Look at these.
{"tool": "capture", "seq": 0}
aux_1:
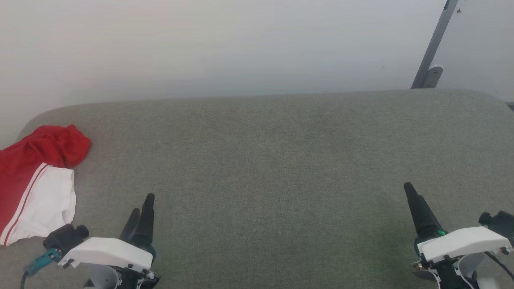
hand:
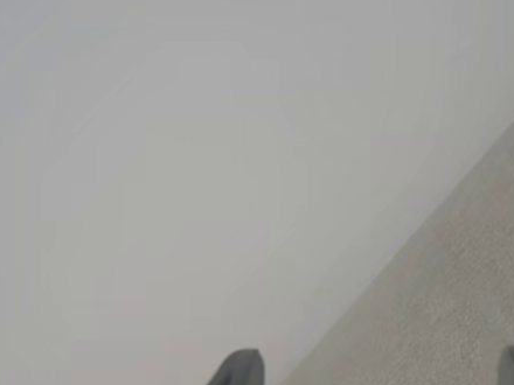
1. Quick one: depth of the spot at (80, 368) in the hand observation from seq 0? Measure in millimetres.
787 mm.
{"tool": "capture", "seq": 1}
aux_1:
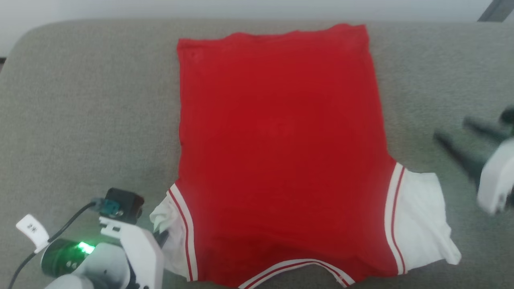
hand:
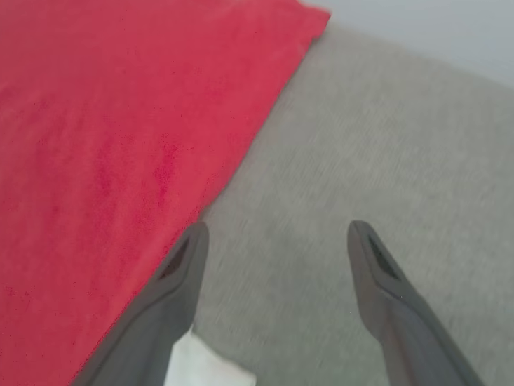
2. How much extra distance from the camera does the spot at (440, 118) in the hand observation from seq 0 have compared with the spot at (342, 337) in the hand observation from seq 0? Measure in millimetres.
124 mm.
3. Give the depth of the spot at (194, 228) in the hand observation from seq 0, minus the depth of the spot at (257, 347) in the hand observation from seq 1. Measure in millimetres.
478 mm.
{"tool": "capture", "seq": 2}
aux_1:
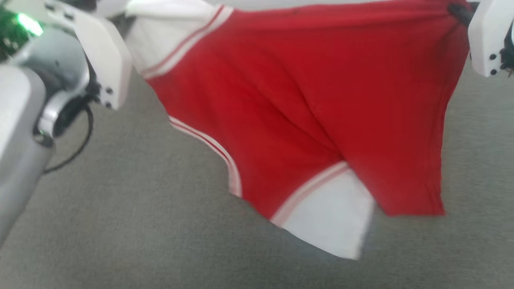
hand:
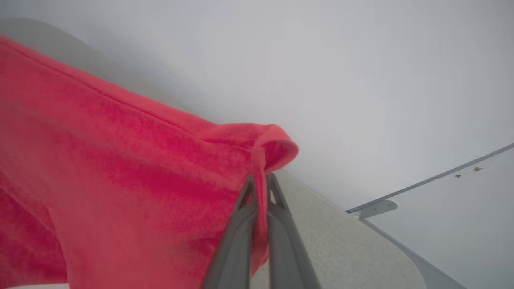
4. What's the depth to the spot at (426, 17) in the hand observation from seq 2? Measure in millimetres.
237 mm.
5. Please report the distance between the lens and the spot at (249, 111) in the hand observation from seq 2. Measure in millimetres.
490 mm.
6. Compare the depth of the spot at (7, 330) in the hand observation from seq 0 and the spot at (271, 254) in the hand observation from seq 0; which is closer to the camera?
The spot at (271, 254) in the hand observation from seq 0.
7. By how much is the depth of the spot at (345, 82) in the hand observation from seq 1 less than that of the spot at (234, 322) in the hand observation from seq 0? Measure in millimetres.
456 mm.
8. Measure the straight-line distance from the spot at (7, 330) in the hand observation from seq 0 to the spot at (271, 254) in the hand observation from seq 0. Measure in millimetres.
355 mm.
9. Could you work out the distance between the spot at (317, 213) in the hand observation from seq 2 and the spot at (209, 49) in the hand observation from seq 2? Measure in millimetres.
387 mm.
